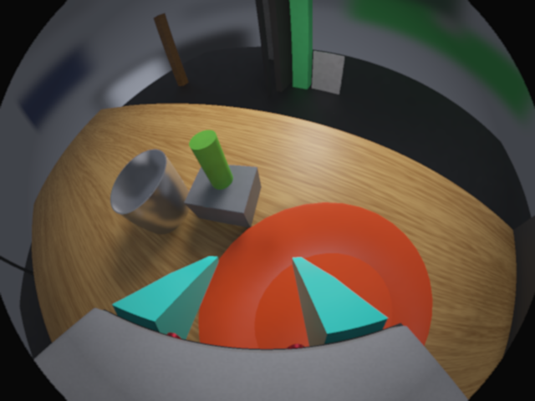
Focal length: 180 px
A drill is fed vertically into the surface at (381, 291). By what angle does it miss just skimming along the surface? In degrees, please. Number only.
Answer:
90
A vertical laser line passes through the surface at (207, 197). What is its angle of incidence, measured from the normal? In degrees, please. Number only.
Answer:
0
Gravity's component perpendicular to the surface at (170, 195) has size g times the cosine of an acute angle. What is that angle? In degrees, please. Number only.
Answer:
88
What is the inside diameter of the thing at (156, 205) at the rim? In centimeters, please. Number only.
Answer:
8
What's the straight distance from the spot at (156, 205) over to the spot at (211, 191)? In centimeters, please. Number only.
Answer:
6
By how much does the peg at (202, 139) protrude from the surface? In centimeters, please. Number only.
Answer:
6
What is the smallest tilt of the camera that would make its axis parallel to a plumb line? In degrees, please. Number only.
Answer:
30
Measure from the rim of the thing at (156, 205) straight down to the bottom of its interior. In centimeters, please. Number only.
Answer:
6
